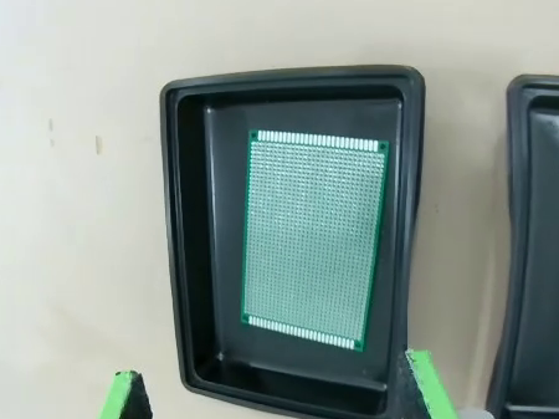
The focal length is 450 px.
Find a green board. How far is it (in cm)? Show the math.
Position in the image: (314, 185)
Endpoints: (298, 336), (319, 136)
Apparent span = √((319 - 298)² + (336 - 136)²) = 201 px
Real span ≈ 11.7 cm
Distance from the camera = focal length × real span / apparent span = 450 × 11.7 / 201 = 26.2 cm
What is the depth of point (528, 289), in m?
0.209
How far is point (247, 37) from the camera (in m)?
0.233
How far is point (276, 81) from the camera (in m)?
0.205
